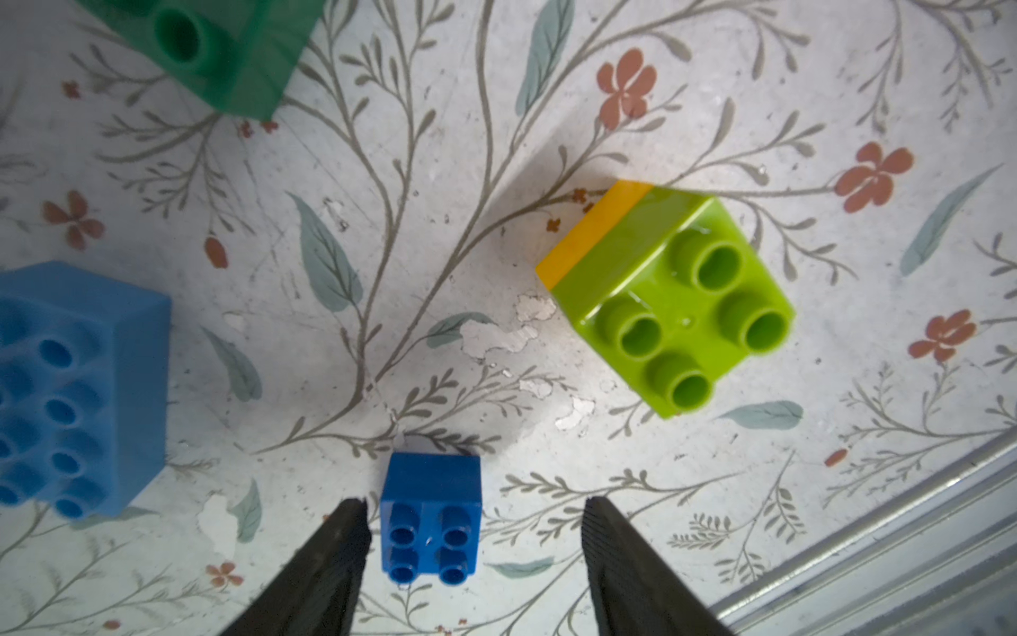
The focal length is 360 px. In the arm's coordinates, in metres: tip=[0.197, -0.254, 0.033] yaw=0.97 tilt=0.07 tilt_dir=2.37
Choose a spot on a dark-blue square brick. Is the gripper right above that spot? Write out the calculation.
Dark-blue square brick: pixel (431, 518)
Where the gripper would land: (483, 448)
Error right in the image ≈ -0.016 m
Error up in the image ≈ -0.011 m
Image right, in the arm's axes = (cos(yaw), sin(yaw)) = (cos(0.97), sin(0.97)) = (0.565, 0.825)
Image up, in the arm's axes = (-sin(yaw), cos(yaw)) = (-0.825, 0.565)
Move = error right · image right + error up · image up = -0.016 · (0.565, 0.825) + (-0.011) · (-0.825, 0.565) = (0.000, -0.019) m
Target = tip + move = (0.197, -0.254) + (0.000, -0.019) = (0.197, -0.273) m
Length of the move = √(0.000² + (-0.019)²) = 0.019 m
Lined up (within 0.02 m)? 0.019 < 0.02, so yes
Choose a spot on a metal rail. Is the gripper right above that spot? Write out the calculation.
Metal rail: pixel (881, 551)
Where the gripper would land: (483, 448)
Error right in the image ≈ 0.157 m
Error up in the image ≈ -0.050 m
Image right, in the arm's axes = (cos(yaw), sin(yaw)) = (cos(0.97), sin(0.97)) = (0.565, 0.825)
Image up, in the arm's axes = (-sin(yaw), cos(yaw)) = (-0.825, 0.565)
Move = error right · image right + error up · image up = 0.157 · (0.565, 0.825) + (-0.050) · (-0.825, 0.565) = (0.130, 0.101) m
Target = tip + move = (0.197, -0.254) + (0.130, 0.101) = (0.327, -0.153) m
Length of the move = √(0.130² + 0.101²) = 0.165 m
Lined up (within 0.02 m)? 0.165 ≥ 0.02, so no
